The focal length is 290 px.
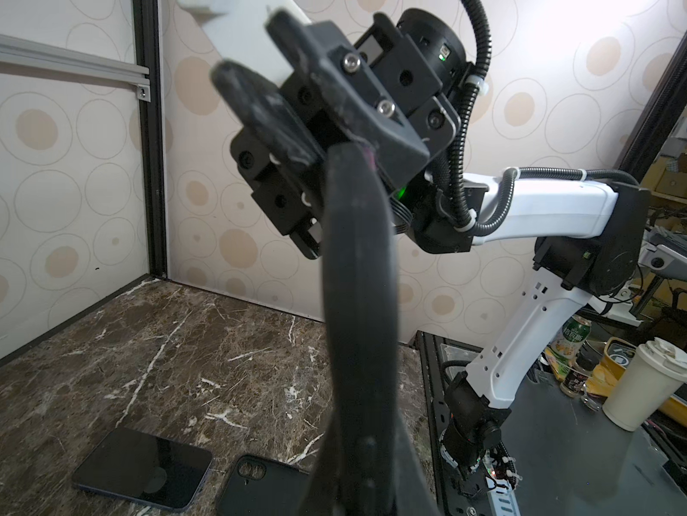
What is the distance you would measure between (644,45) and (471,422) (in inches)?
27.56

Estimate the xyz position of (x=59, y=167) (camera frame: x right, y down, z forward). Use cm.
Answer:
(-49.5, -14.8, 54.4)

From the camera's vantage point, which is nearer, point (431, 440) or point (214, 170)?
point (431, 440)

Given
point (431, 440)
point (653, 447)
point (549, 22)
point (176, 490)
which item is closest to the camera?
point (431, 440)

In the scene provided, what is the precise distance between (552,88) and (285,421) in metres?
0.761

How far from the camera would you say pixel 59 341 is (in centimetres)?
55.0

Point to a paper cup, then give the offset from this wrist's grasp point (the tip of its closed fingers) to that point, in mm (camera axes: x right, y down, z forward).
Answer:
(646, 384), offset (643, 201, 473)

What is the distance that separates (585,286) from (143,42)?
2.856ft

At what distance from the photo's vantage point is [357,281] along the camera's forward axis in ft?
0.146

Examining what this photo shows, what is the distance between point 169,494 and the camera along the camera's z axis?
0.379m

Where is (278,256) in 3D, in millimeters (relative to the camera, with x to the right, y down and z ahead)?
(-166, -2, 772)

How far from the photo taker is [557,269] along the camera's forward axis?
0.344 meters

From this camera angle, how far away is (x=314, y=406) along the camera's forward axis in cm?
52.7

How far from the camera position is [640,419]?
59.6 cm

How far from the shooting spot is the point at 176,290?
2.410 ft

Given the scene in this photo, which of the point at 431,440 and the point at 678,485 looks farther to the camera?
the point at 678,485

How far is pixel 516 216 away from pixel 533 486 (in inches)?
18.83

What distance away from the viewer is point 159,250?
793mm
